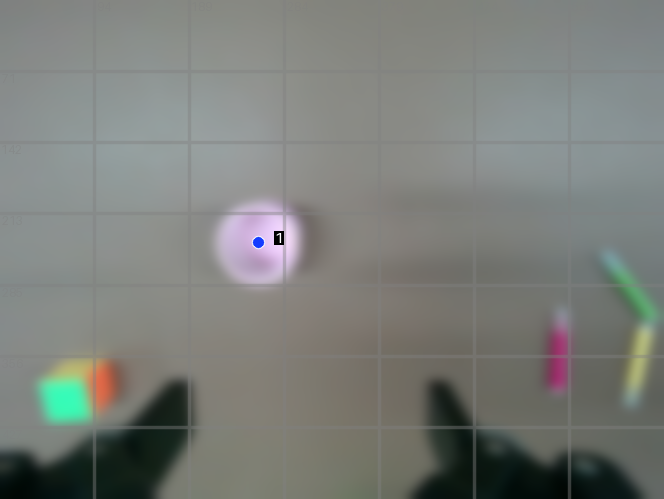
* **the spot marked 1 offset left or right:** 3.7 inches to the left
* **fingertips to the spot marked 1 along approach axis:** 15.0 inches
